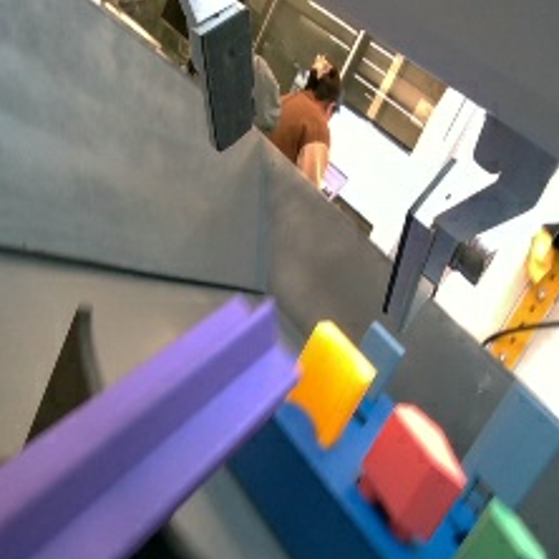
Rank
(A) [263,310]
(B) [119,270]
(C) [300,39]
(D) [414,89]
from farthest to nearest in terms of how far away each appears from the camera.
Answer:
(C) [300,39] → (D) [414,89] → (B) [119,270] → (A) [263,310]

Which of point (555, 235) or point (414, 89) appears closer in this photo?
point (555, 235)

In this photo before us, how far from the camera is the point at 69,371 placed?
177 millimetres

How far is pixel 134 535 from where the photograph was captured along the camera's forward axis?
0.119 metres

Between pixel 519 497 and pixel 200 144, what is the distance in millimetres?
464

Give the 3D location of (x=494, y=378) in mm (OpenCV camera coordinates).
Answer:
(271, 94, 484)

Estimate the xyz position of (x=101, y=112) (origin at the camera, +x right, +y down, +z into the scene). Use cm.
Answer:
(-17.5, -12.4, 39.1)

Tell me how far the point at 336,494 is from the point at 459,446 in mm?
307

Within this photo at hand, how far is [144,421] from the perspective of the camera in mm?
130

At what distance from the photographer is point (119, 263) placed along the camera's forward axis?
0.385 m

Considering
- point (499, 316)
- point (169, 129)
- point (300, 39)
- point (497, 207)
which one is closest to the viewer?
point (497, 207)

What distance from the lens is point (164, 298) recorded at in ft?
1.346

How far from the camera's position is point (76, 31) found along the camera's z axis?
1.241ft

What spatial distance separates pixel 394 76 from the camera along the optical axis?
373.6 cm

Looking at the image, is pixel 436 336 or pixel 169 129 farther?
pixel 436 336

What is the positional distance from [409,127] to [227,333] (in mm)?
3829

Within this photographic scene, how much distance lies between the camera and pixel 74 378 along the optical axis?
17.5 cm

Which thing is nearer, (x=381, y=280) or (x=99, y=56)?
(x=99, y=56)

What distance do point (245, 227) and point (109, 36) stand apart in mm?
254

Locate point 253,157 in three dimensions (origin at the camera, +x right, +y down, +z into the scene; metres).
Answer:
(-0.042, -0.146, 0.628)

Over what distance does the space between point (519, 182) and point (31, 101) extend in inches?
14.54

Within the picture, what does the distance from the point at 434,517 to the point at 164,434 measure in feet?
0.638

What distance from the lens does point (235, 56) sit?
14.5 cm
